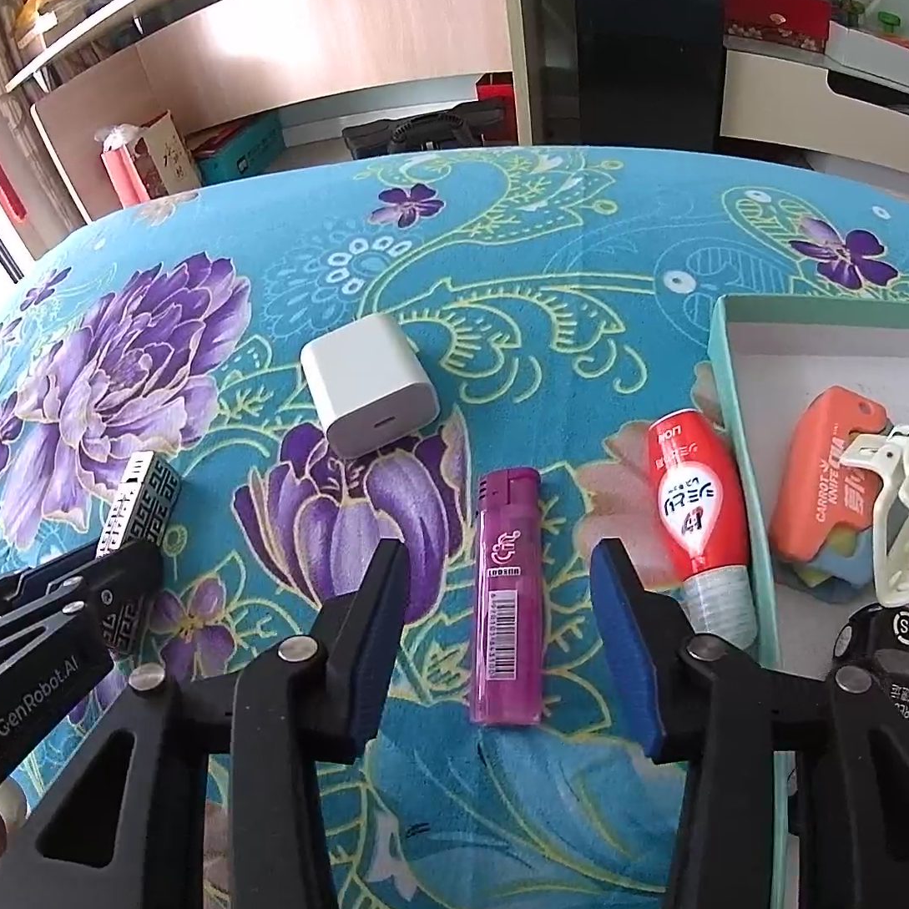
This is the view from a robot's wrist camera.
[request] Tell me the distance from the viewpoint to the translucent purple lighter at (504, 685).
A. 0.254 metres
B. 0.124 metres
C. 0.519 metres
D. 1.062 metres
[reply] B.
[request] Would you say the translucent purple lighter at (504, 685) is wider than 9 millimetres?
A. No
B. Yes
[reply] B.
